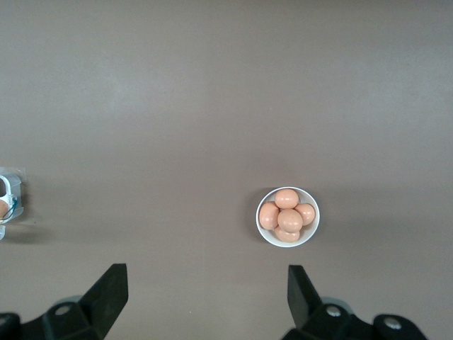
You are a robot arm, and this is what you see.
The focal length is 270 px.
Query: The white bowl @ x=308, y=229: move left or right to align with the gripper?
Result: left
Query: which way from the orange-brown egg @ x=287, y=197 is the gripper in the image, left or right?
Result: left
